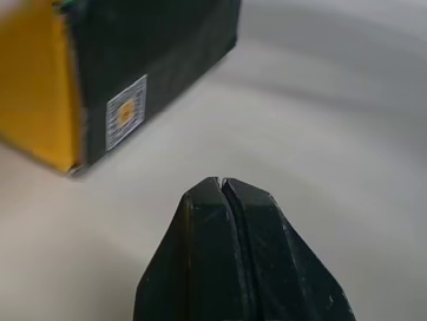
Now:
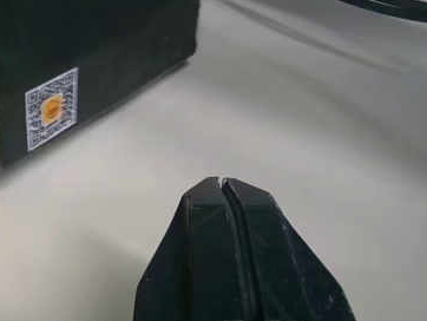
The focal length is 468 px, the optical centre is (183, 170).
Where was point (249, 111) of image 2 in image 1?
[287, 104]
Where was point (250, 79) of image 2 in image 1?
[288, 75]
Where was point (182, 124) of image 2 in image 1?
[227, 115]
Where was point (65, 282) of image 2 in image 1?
[134, 242]
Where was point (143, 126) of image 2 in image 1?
[193, 116]
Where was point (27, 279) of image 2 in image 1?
[103, 238]
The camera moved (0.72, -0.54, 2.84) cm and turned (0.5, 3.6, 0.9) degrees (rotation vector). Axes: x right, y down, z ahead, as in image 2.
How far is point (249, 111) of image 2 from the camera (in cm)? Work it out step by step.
In image 1: (287, 104)
Lens distortion: small
With the camera's turn undone = (287, 104) rotated by (-0.5, -3.6, -0.9) degrees = (255, 108)
Shift in x = 255 - 249 = 6 px, too small to triangulate
Estimated depth ~ 21.4 cm
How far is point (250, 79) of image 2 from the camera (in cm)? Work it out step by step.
In image 1: (288, 75)
Lens distortion: small
With the camera's turn undone = (288, 75) rotated by (-0.5, -3.6, -0.9) degrees = (256, 79)
Shift in x = 256 - 250 = 6 px, too small to triangulate
Estimated depth ~ 23.3 cm
